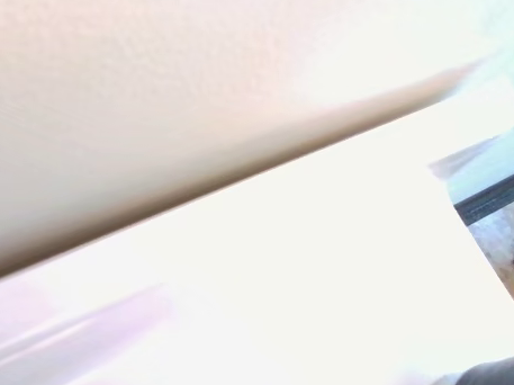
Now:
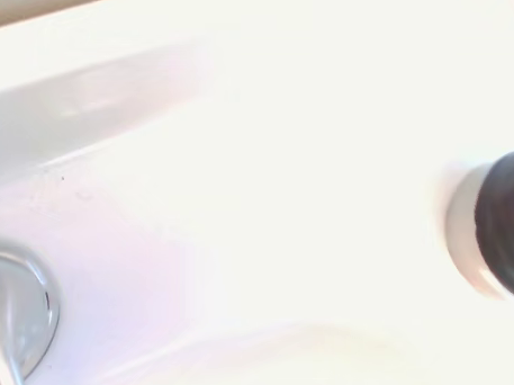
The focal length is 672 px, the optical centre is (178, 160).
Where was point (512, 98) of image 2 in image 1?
[463, 299]
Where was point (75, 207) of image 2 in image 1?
out of view
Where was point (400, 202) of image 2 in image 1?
out of view
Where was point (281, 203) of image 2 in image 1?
out of view
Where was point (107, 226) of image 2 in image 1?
out of view
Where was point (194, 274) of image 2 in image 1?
out of view
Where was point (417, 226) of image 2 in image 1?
out of view
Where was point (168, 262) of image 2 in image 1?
out of view
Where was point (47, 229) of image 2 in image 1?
out of view
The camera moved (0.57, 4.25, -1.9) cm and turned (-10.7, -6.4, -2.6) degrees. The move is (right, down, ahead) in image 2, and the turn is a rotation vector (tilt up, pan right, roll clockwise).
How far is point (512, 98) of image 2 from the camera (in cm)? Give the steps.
Same point in image 1: (463, 299)
Lens distortion: small
Corrected for the turn = (463, 299) rotated by (10.7, 6.4, 2.6) degrees = (544, 190)
Disparity in y = 190 − 98 = 92 px
Pixels from centre = 190 − 160 = 30 px
Depth = (focal length × move down − pixels from centre × move ahead) / disparity = (672 × 4.25 − 30 × (-1.9)) / 92 = (2856 − (-57)) / 92 = 2913 / 92 = 31.7 cm
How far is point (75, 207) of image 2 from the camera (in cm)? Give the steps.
Same point in image 1: out of view, so can't triangulate
Estimated depth ≈ 26.6 cm
